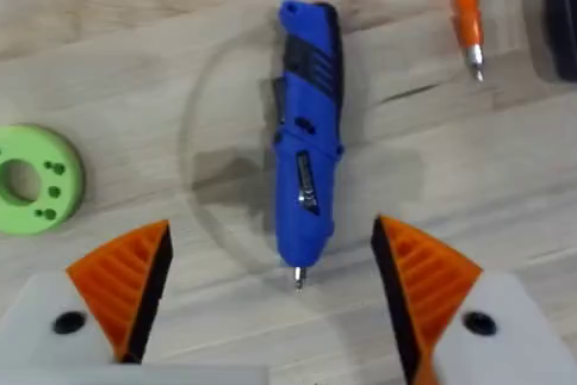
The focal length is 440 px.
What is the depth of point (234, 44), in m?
0.354
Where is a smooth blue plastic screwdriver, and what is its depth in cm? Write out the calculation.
Position in the image: (305, 142)
Opposite edges: (273, 144), (341, 144)
Size in pixels = 341 − 273 = 68 px
Actual size ≈ 5.3 cm
Distance = focal length × actual size / size in pixels = 440 × 5.3 / 68 = 34.3 cm
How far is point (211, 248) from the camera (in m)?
0.388
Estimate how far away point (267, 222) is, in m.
0.385
